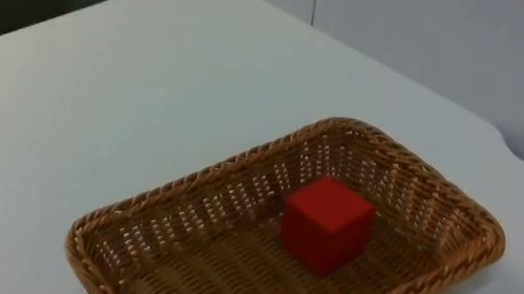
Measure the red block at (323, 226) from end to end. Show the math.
True span ≈ 6.6 cm
Opposite edges: (299, 258), (351, 190)
Span in pixels = √((351 - 299)² + (258 - 190)²) = 86 px
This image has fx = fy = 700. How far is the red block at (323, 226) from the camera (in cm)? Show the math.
Distance from the camera = focal length · true span / span in pixels = 700 · 6.6 / 86 = 53.7 cm
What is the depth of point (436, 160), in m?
0.671
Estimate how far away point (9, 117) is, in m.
0.710
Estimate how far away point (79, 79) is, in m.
0.764
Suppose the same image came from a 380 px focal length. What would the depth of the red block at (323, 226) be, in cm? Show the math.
Distance from the camera = focal length · true span / span in pixels = 380 · 6.6 / 86 = 29.2 cm
